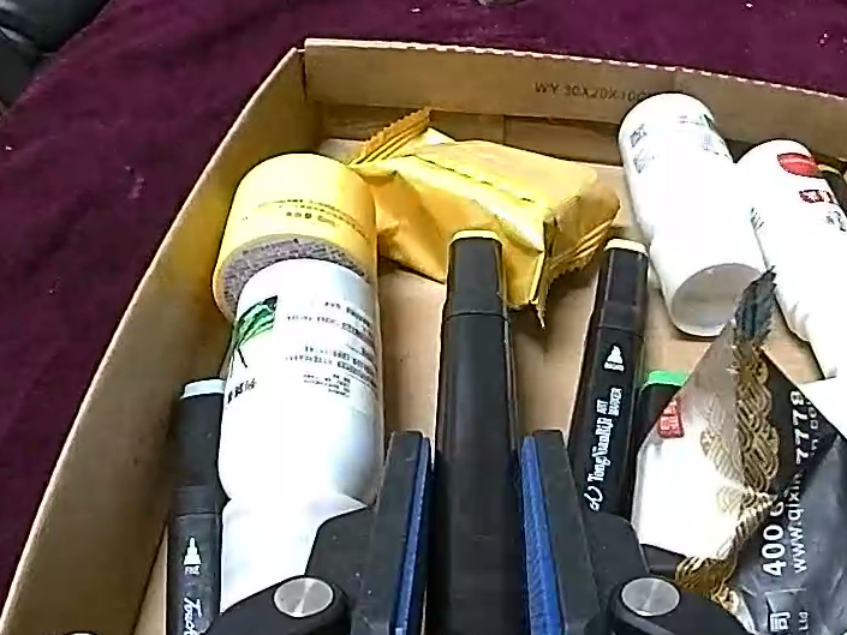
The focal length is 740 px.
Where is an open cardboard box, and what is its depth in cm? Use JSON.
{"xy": [583, 75], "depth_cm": 23.4}
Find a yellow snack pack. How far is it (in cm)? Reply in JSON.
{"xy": [497, 202], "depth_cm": 18.4}
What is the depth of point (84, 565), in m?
0.12
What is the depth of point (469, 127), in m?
0.25
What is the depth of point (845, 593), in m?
0.10
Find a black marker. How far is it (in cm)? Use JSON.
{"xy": [473, 321], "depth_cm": 15.2}
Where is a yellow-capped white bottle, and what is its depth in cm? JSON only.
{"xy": [294, 371], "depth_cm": 14.0}
